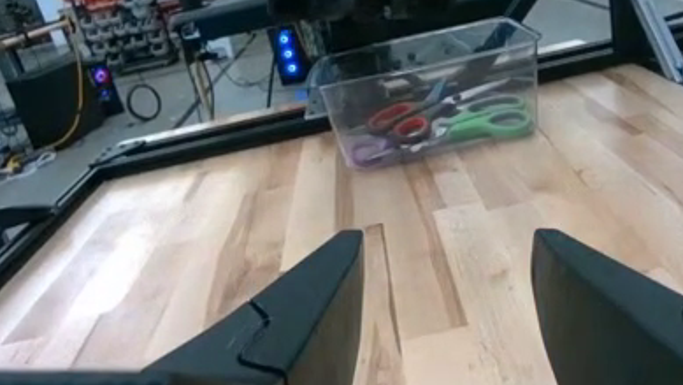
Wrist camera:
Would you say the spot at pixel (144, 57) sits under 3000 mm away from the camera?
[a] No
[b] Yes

a

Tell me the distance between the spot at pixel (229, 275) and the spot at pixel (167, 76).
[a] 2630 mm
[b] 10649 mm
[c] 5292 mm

c

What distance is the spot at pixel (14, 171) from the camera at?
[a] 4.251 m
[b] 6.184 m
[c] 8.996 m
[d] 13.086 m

a

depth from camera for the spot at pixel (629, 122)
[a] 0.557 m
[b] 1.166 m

a

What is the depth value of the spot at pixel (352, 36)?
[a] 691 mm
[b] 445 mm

a

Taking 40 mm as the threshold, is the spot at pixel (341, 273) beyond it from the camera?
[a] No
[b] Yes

b

